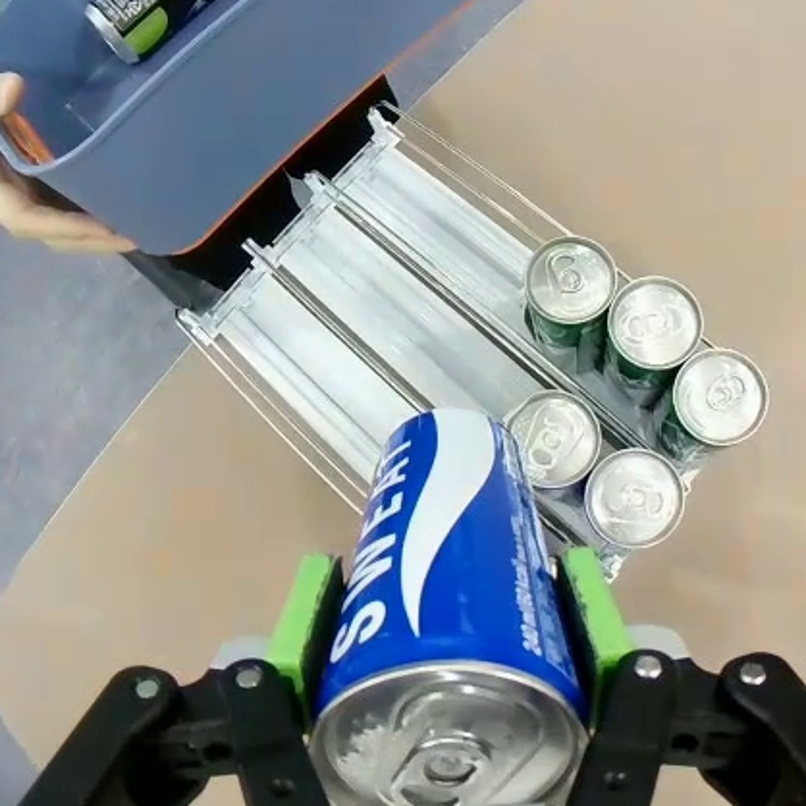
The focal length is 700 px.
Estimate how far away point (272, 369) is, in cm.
54.7
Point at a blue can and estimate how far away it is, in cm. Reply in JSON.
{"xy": [452, 546], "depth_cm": 13.2}
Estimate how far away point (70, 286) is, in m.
1.690
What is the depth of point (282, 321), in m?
0.556
